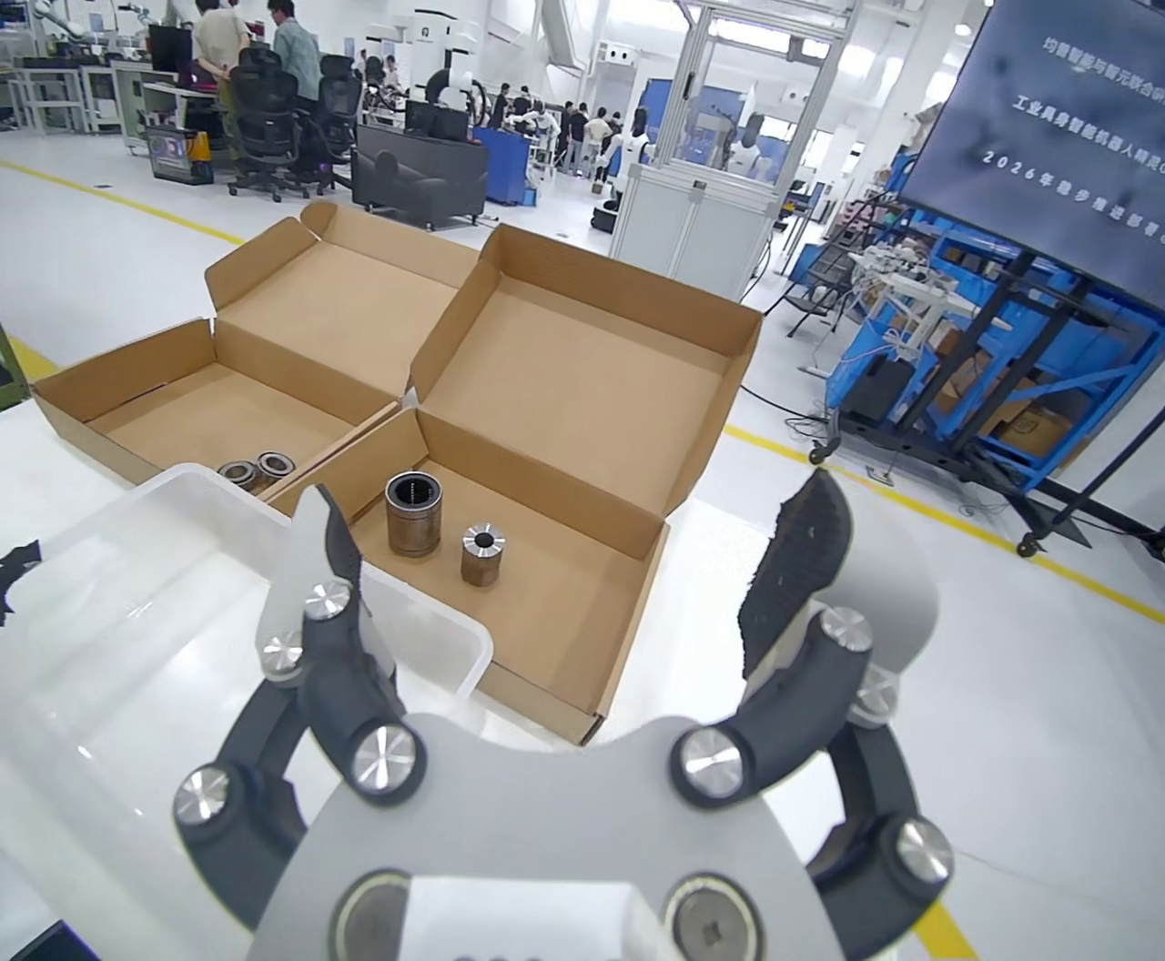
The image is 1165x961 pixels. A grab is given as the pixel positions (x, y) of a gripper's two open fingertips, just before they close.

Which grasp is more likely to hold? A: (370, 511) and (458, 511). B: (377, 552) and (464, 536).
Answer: A

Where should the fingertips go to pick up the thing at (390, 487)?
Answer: [[375, 515], [451, 509]]

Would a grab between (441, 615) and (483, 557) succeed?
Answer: No

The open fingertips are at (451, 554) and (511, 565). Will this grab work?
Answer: Yes

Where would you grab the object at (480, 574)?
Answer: [[451, 557], [512, 561]]

